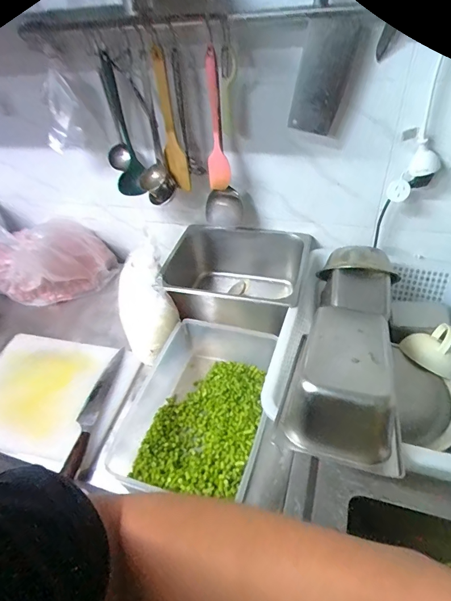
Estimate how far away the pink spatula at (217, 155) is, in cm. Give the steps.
Edges: (208, 47), (220, 191)
Physical size ≈ 29.7 cm
Size in the image = √((220 − 208)² + (191 − 47)²) = 144 px
Focal length ≈ 370 px
Distance from the camera = focal length × physical size / size in the image = 370 × 29.7 / 144 = 76.3 cm
